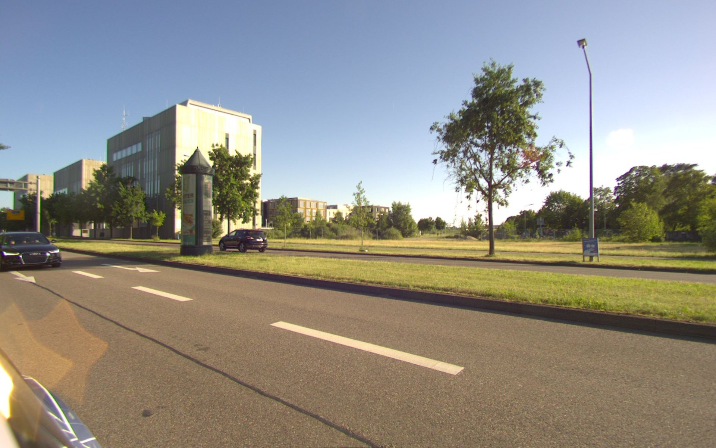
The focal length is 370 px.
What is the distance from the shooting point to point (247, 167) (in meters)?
41.4

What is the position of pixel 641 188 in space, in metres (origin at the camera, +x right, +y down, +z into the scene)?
(59.56, -6.79, 76.57)

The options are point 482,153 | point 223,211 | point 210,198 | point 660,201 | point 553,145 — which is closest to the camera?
point 210,198

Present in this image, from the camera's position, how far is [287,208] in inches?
1363

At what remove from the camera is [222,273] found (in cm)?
1251

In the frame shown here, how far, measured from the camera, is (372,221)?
2863cm

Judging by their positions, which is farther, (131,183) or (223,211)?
(131,183)

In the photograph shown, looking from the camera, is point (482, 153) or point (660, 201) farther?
point (660, 201)

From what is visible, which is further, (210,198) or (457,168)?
(457,168)

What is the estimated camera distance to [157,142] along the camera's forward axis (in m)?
71.6

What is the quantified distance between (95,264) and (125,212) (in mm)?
50200

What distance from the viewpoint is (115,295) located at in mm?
8860

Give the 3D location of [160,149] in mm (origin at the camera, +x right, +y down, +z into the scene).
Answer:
(-36353, -13430, 70666)

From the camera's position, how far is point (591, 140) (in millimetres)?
18931

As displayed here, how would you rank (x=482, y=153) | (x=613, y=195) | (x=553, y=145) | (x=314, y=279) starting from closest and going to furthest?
(x=314, y=279) < (x=553, y=145) < (x=482, y=153) < (x=613, y=195)

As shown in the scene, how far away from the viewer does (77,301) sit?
805cm

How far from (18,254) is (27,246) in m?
0.90

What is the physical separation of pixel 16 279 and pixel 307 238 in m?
60.0

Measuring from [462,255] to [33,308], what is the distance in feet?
75.7

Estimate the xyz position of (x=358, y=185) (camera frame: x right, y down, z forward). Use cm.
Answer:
(50, -283, 2902)

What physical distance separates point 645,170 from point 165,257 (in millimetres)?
90880

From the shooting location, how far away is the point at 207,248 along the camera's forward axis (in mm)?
18631

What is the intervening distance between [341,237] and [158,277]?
5795cm
